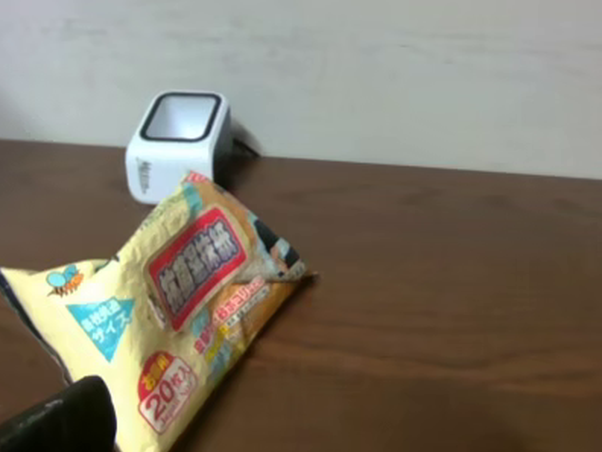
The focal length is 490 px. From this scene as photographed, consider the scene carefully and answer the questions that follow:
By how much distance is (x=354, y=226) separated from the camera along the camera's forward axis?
48.1 centimetres

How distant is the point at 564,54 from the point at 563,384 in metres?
0.383

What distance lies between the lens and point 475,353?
32.5 centimetres

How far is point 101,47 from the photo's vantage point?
2.038 ft

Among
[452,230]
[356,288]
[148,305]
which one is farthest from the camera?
[452,230]

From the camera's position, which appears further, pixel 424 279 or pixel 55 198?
pixel 55 198

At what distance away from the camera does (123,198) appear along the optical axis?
1.796 ft

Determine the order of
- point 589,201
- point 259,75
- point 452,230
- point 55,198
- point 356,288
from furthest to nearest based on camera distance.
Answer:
point 259,75 > point 55,198 > point 589,201 > point 452,230 > point 356,288

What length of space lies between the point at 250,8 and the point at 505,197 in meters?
0.353

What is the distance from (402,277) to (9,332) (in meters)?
0.293

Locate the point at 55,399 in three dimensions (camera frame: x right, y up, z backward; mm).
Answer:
(-41, -29, -87)

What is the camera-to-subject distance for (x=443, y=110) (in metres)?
0.571

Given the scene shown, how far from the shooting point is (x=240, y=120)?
631 mm

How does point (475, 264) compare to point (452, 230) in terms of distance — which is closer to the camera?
point (475, 264)

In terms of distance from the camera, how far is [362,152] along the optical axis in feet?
2.030

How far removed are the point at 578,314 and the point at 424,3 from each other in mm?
357

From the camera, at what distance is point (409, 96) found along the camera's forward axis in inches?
22.51

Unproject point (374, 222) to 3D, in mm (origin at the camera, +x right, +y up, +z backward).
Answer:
(75, 3, -486)

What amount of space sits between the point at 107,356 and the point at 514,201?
43.4cm

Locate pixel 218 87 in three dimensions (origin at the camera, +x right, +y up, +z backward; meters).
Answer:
(-0.097, 0.167, -0.615)

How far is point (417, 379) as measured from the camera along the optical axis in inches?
12.15

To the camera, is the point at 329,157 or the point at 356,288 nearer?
the point at 356,288

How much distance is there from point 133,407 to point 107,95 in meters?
0.507
